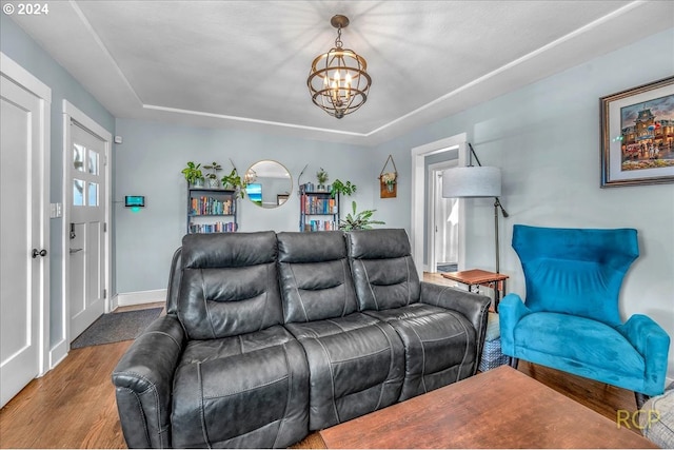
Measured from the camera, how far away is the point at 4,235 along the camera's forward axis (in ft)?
5.91

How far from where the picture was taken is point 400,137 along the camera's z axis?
4691 mm

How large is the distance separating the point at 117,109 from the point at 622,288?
5314 millimetres

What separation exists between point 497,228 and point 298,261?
208 cm

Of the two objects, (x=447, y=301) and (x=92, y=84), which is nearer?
(x=447, y=301)

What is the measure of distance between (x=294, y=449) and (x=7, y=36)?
2974mm

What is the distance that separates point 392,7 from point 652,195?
88.3 inches

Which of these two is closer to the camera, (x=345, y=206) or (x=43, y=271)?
(x=43, y=271)

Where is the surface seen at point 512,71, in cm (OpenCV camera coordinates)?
(158, -139, 261)

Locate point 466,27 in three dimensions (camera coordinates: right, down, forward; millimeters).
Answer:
(934, -1425, 2090)

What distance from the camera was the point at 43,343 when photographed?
215 cm

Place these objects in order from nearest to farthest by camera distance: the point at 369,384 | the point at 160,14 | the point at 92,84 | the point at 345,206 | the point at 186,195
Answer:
the point at 369,384
the point at 160,14
the point at 92,84
the point at 186,195
the point at 345,206

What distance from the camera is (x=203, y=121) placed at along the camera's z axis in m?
4.01

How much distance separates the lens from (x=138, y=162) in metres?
3.89

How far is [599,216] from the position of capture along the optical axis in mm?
2332

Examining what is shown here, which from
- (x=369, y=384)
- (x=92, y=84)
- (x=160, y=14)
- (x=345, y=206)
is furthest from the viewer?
(x=345, y=206)

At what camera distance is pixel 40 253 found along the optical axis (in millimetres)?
2066

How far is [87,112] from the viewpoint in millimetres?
2939

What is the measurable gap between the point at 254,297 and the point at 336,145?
3.79 m

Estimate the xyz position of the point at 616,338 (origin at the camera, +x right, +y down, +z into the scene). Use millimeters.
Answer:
(1667, 678, 1722)

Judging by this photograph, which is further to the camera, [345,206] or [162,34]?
[345,206]

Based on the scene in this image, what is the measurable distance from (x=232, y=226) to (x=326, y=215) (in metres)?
1.59

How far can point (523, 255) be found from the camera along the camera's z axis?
2.48 meters
